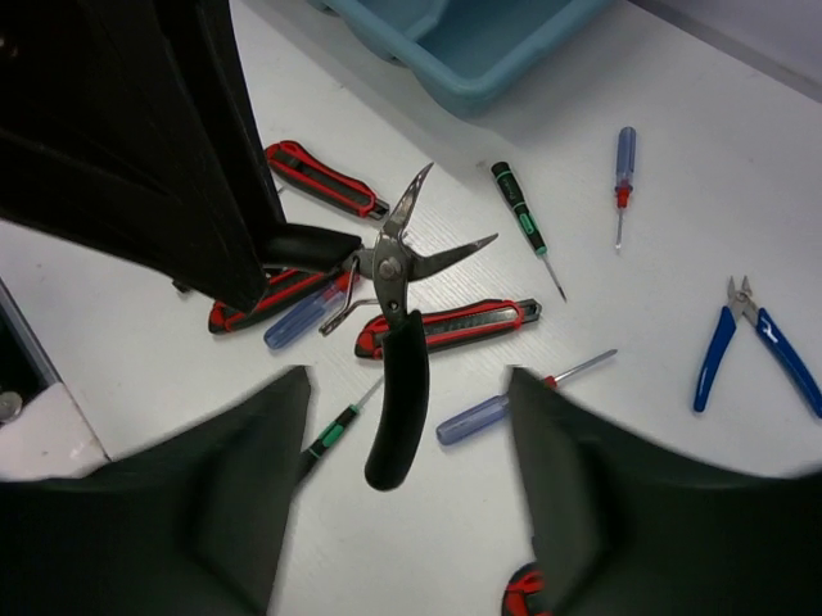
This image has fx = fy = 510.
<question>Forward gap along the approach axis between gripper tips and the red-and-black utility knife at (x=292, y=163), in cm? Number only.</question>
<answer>35.7</answer>
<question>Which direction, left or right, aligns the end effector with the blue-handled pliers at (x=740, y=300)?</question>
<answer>right</answer>
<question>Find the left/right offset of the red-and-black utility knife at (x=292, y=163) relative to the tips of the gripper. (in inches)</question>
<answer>4.6 left</answer>
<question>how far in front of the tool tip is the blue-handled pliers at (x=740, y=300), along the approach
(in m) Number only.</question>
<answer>0.190</answer>
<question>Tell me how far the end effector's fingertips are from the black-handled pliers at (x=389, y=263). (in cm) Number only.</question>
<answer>3.5</answer>
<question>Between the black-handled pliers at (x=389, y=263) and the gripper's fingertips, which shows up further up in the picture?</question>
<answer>the black-handled pliers at (x=389, y=263)</answer>
